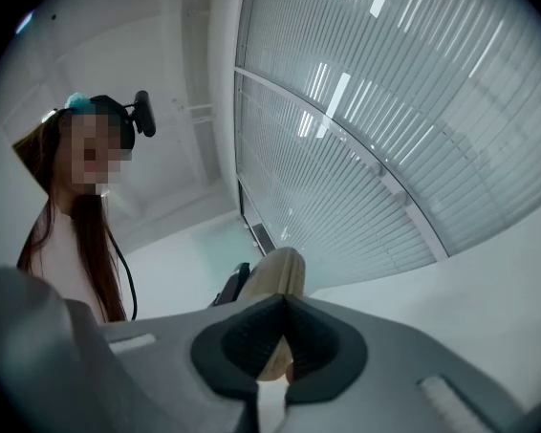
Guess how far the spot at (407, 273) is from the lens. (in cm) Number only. 29.4
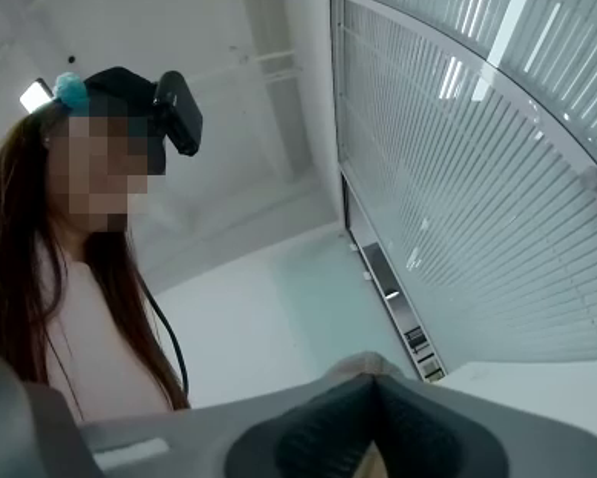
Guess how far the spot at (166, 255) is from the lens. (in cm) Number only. 320.5
